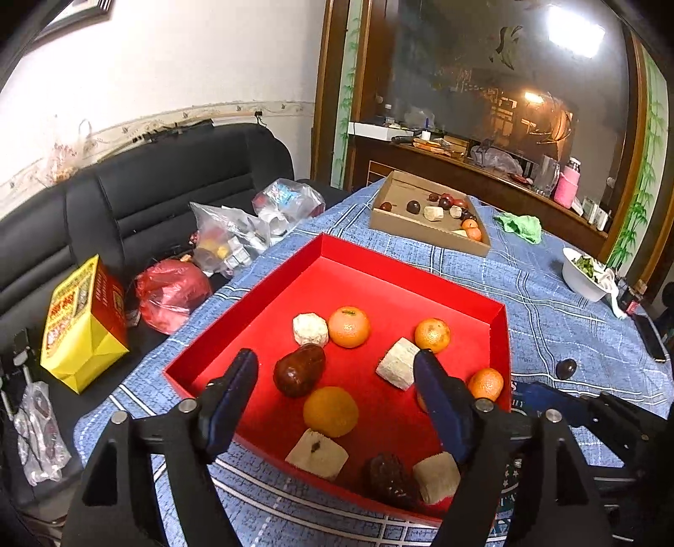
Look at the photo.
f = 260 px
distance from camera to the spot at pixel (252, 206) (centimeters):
99
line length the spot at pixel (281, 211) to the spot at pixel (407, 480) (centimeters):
91
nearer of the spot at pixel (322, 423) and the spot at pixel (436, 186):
spot at pixel (322, 423)
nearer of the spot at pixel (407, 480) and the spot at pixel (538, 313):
spot at pixel (407, 480)
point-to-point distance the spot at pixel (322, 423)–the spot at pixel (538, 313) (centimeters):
34
